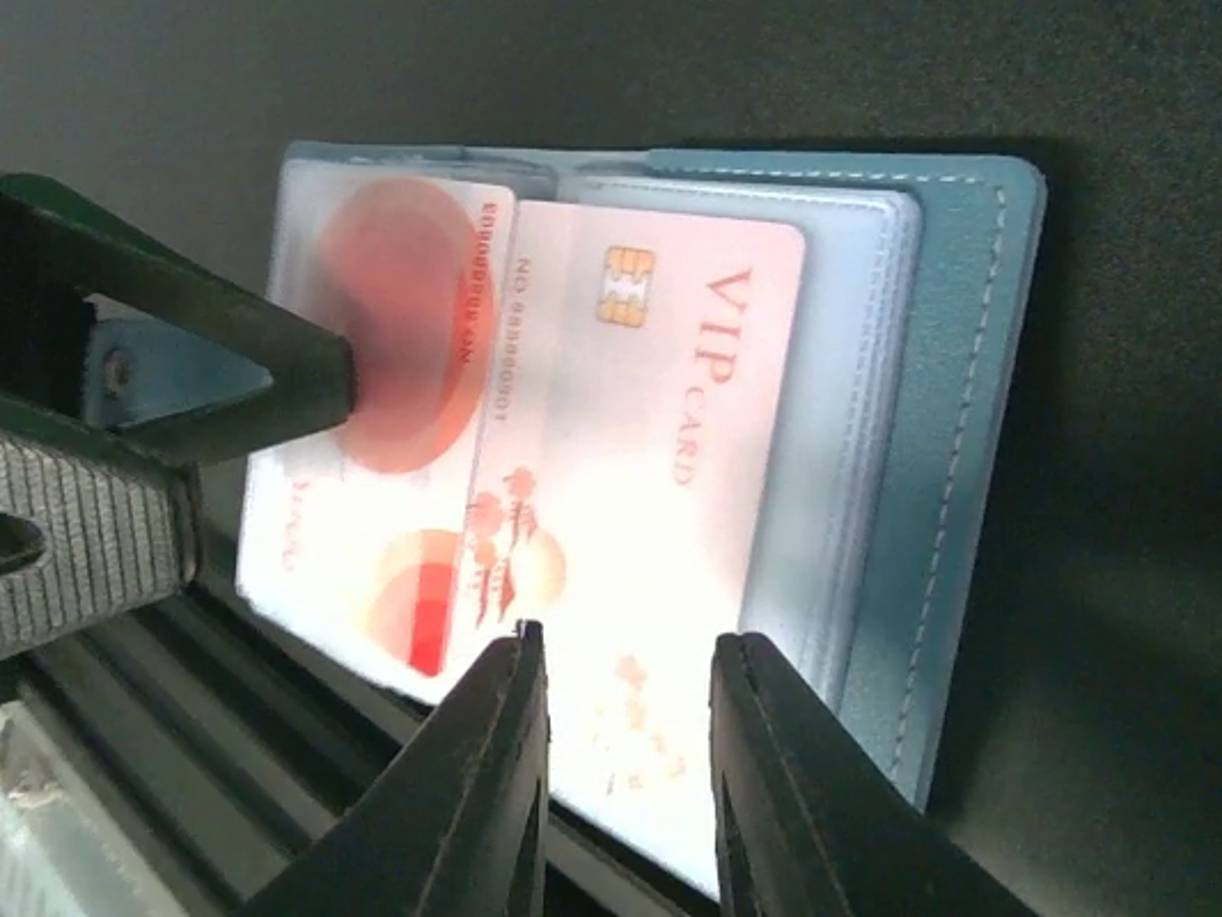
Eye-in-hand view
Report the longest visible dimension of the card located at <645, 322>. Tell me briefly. Approximately 8.7 cm.
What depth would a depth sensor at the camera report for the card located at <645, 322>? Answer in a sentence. It's roughly 13.2 cm from the lens.
